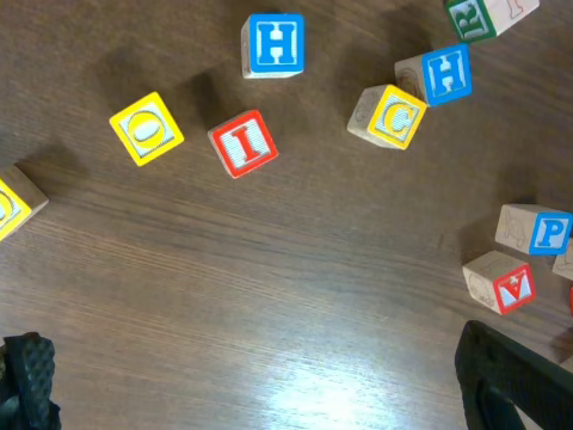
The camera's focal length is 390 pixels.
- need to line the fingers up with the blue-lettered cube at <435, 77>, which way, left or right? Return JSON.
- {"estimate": "right"}
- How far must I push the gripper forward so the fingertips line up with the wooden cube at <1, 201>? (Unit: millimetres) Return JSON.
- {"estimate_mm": 119}
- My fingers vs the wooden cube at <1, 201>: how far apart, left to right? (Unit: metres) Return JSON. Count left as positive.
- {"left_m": 0.129}
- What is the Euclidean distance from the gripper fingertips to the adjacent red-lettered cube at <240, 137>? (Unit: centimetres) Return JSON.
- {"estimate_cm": 14.6}
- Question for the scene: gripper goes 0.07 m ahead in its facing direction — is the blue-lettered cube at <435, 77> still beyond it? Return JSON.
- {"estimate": true}
